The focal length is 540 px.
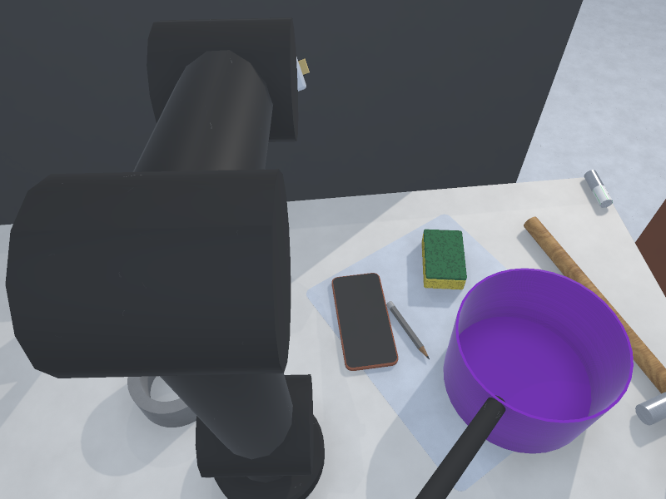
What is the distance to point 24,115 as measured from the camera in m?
1.03

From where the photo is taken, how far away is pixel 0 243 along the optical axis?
0.87 m

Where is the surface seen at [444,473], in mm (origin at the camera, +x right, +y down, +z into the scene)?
(108, 215, 518)

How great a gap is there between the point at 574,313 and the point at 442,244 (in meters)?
0.21

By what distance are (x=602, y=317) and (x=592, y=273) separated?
17.6 cm

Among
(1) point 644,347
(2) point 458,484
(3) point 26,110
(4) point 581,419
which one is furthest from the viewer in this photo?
(3) point 26,110

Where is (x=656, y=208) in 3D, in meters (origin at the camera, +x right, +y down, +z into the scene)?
(1.070, -0.136, 1.784)

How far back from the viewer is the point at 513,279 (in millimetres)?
700

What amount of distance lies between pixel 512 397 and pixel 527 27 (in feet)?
2.24

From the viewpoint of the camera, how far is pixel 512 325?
0.76m

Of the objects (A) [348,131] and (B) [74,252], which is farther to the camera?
(A) [348,131]

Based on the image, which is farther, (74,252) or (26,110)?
(26,110)

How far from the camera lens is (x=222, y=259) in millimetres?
226

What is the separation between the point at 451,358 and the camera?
662mm

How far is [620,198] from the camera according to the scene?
181.2 cm

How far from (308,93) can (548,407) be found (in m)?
0.71

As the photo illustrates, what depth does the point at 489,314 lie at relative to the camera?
0.76 m

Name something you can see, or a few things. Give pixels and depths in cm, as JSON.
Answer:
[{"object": "battery", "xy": [598, 189], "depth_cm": 90.3}, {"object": "pencil", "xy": [407, 328], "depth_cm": 75.7}, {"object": "pot", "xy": [530, 366], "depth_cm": 72.5}, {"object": "sponge", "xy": [444, 259], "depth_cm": 80.1}]
